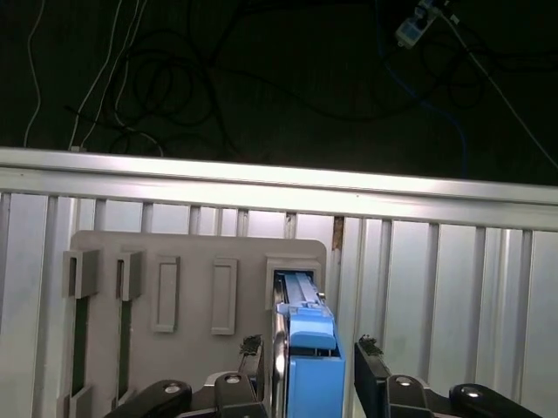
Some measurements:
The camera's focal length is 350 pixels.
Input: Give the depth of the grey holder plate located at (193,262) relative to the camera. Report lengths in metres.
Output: Seen from the camera, the grey holder plate located at (193,262) lies at a depth of 0.276 m.
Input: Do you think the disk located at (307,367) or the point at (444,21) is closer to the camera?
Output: The nearer to the camera, of the disk located at (307,367) and the point at (444,21), is the disk located at (307,367).
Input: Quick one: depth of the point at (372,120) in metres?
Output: Relative to the camera, the point at (372,120) sits at a depth of 1.134 m.
